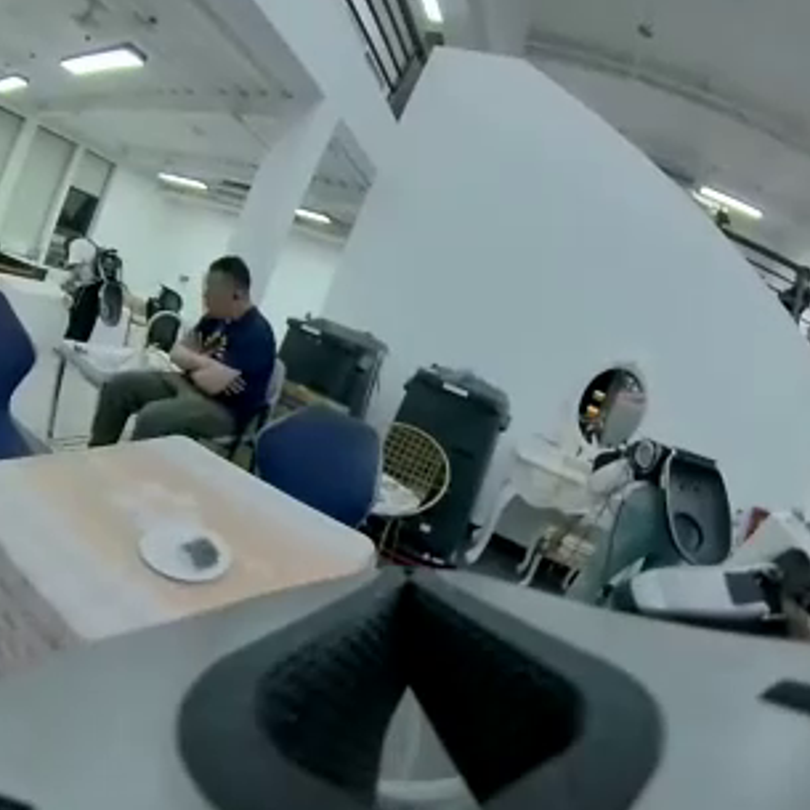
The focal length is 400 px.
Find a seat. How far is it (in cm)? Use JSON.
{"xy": [317, 458], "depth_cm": 124.9}
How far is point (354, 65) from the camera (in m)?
2.198
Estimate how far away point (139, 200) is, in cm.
548.9
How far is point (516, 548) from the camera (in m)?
2.564
